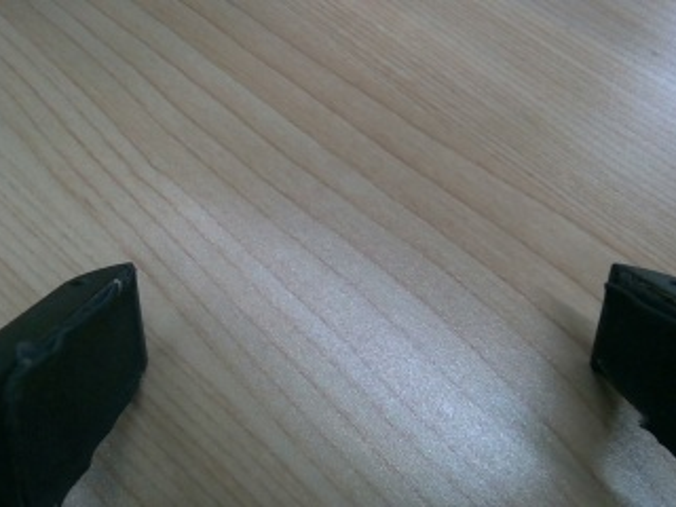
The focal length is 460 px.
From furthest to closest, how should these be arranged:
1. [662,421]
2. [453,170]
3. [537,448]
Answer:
[453,170]
[537,448]
[662,421]

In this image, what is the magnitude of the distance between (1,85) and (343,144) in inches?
4.04

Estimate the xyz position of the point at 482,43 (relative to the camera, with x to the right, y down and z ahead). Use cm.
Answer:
(4.4, -6.5, 14.1)

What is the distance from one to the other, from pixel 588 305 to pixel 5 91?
166mm

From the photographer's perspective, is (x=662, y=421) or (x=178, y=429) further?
(x=178, y=429)

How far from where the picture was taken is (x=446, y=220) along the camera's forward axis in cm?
11.3

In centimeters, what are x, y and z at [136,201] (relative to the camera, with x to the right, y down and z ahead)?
(-5.1, -1.3, 11.4)

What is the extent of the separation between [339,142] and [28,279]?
0.083m

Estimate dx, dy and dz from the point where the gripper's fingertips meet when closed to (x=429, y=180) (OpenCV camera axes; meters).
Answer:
(0.017, -0.025, 0.005)

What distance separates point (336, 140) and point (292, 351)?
5.8 cm

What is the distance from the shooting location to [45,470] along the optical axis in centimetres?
5.6

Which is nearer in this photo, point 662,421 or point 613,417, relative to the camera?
point 662,421

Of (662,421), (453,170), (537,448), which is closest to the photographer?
(662,421)

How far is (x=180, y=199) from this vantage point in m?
0.114

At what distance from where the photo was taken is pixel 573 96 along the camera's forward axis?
5.19 inches

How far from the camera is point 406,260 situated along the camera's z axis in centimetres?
10.8

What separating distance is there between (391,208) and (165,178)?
0.058 meters

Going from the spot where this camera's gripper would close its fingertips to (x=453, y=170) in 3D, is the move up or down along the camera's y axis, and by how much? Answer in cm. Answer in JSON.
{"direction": "up", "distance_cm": 2.8}

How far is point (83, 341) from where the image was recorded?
0.209ft

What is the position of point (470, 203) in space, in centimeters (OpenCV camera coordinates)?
(3.3, -1.2, 11.5)

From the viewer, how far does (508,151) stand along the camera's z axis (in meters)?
0.123

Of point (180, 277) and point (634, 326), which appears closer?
point (634, 326)

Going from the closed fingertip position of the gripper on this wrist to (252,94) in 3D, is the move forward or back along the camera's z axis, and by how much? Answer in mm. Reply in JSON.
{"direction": "forward", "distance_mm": 18}

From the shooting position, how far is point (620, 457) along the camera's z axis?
0.294 ft

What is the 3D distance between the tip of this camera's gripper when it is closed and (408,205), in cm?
2.2

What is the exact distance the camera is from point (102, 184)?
4.56 inches

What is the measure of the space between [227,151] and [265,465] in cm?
7.7
